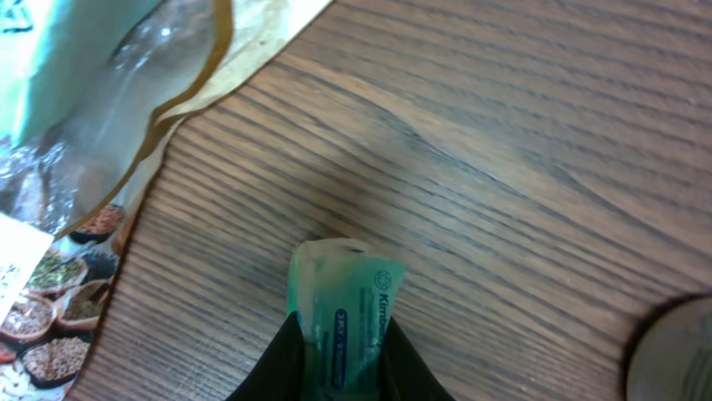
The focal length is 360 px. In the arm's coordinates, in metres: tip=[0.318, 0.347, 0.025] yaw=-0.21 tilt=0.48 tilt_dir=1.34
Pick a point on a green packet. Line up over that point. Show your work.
Green packet: at (345, 282)
Going straight down, the gripper lands at: (352, 331)
Gap right in the picture ~ -0.001 m
Gap up in the picture ~ 0.016 m
Picture right, in the arm's axes = (cos(yaw), sin(yaw)) = (cos(-0.21), sin(-0.21)) = (0.978, -0.208)
Picture up, in the arm's axes = (-sin(yaw), cos(yaw)) = (0.208, 0.978)
Move = gap right * picture right + gap up * picture up = -0.001 * (0.978, -0.208) + 0.016 * (0.208, 0.978) = (0.002, 0.016) m
Goal = tip + move = (0.318, 0.347) + (0.002, 0.016) = (0.320, 0.363) m
Length of the move = sqrt(0.002**2 + 0.016**2) = 0.016 m
Lined up before the move (within 0.02 m)? 0.016 < 0.02, so yes
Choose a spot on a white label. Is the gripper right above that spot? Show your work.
White label: at (26, 243)
Going straight down, the gripper lands at: (352, 331)
Gap right in the picture ~ -0.090 m
Gap up in the picture ~ 0.022 m
Picture right, in the arm's axes = (cos(yaw), sin(yaw)) = (cos(-0.21), sin(-0.21)) = (0.978, -0.208)
Picture up, in the arm's axes = (-sin(yaw), cos(yaw)) = (0.208, 0.978)
Move = gap right * picture right + gap up * picture up = -0.090 * (0.978, -0.208) + 0.022 * (0.208, 0.978) = (-0.083, 0.040) m
Goal = tip + move = (0.318, 0.347) + (-0.083, 0.040) = (0.235, 0.387) m
Length of the move = sqrt((-0.083)**2 + 0.040**2) = 0.092 m
Lined up (within 0.02 m)? 0.092 >= 0.02, so no
